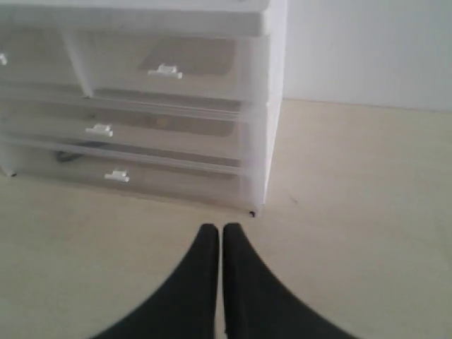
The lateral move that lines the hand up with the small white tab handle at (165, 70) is 5.0 centimeters left.
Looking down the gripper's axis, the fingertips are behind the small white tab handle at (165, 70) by 21.9 centimeters.
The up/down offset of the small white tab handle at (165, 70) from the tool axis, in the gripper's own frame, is 3.3 centimeters up.
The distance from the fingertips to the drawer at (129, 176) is 33.9 centimeters.
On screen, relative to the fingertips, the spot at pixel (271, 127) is higher.
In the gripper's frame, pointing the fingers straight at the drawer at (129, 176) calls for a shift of 11.5 centimeters left and 10.6 centimeters down.
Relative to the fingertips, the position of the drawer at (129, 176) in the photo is higher.
